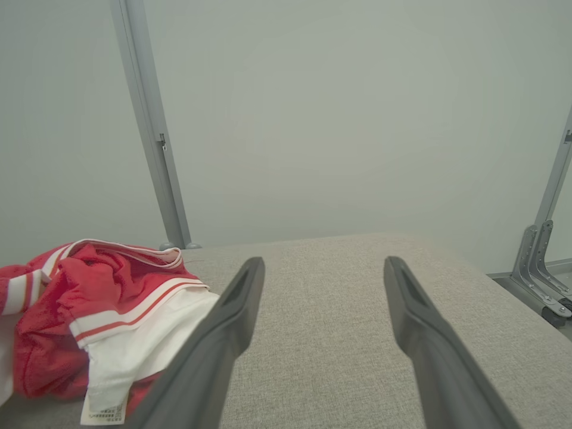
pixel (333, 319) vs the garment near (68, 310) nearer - The garment near (68, 310)
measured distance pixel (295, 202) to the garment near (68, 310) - 559 mm
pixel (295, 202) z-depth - 722 mm
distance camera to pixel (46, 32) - 596 mm
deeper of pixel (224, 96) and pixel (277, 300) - Pixel (224, 96)
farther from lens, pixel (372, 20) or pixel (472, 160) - Pixel (472, 160)
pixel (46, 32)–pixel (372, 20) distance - 615 mm
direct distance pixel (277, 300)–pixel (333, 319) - 64 mm
